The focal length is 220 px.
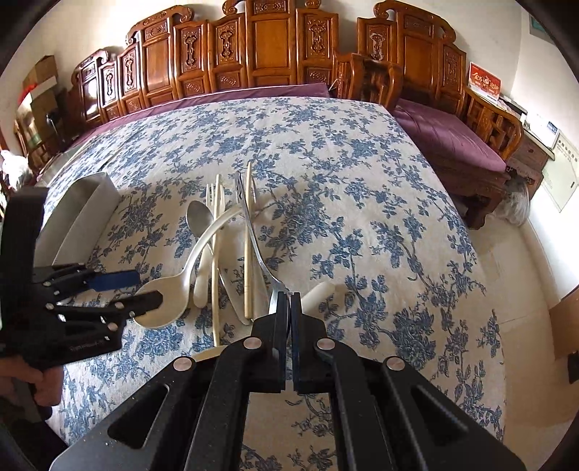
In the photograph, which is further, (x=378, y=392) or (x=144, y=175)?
(x=144, y=175)

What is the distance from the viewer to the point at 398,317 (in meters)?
0.178

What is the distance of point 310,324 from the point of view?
0.313 ft

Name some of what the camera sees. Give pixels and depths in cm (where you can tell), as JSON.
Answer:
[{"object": "purple-cushioned bench", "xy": [452, 141], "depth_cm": 58.7}, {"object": "floor", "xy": [512, 282]}, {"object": "metal spoon", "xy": [253, 236], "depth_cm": 22.1}, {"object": "blue floral cloth", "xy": [326, 163], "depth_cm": 31.3}]

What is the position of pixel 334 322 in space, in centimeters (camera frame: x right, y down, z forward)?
(3.9, 6.6, 17.9)

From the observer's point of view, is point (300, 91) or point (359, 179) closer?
point (359, 179)

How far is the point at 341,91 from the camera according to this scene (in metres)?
0.721

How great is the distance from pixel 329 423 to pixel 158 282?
0.634ft

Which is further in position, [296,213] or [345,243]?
[296,213]

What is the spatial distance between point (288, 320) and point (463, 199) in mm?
1194

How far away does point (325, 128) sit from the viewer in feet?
1.271

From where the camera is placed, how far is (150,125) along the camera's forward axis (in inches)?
18.84

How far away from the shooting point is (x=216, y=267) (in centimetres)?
20.3

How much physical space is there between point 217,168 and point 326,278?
233mm

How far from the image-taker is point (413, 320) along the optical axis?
175mm

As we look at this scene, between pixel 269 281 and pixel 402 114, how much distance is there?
82.8cm

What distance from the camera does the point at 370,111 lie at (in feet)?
1.523

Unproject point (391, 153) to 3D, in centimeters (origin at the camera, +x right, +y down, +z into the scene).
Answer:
(18.1, -16.0, 33.9)
